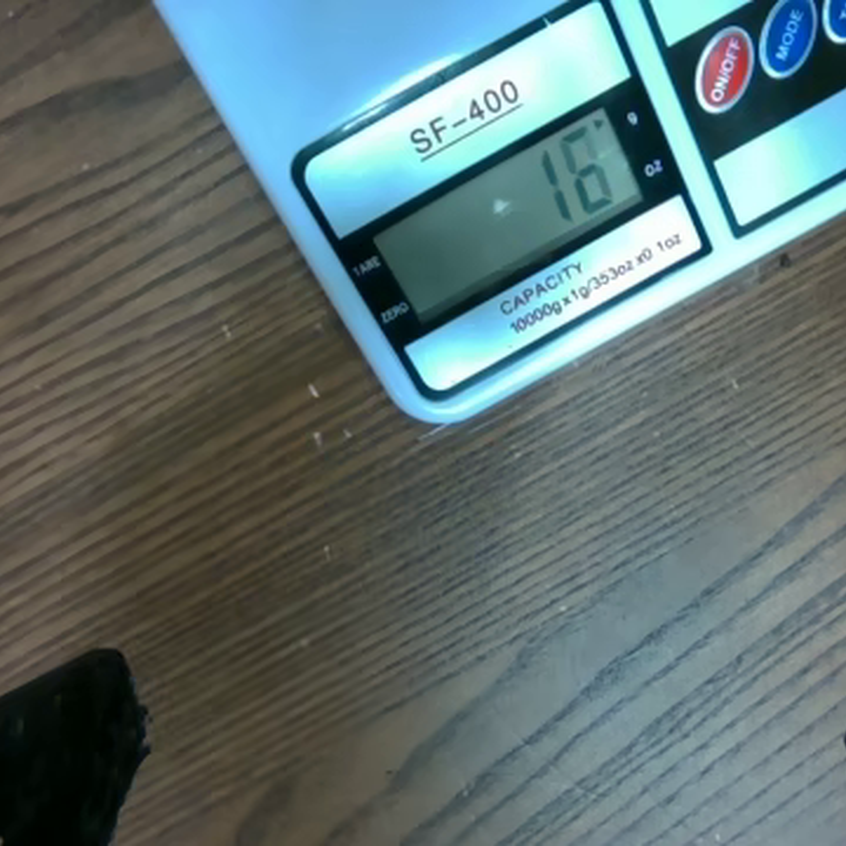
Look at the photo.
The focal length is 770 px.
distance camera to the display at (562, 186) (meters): 0.150
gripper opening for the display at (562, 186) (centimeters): 1.9
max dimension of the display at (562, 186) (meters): 0.051
